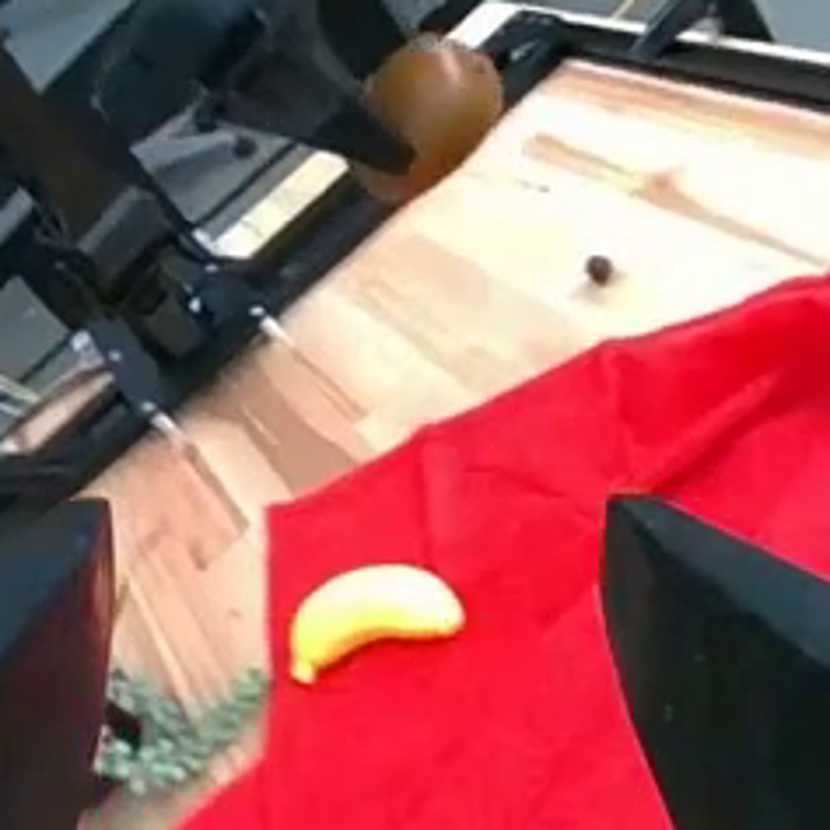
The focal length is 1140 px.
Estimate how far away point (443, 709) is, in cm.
50.7
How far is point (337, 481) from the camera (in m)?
0.67
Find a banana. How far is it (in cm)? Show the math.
Location: (386, 604)
Endpoints: (291, 639), (448, 587)
Size in pixels = √((448 − 291)² + (639 − 587)²) = 165 px
True size ≈ 8.5 cm
Depth = focal length × true size ÷ size in pixels = 1140 × 8.5 ÷ 165 = 58.7 cm
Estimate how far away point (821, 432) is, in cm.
49.0
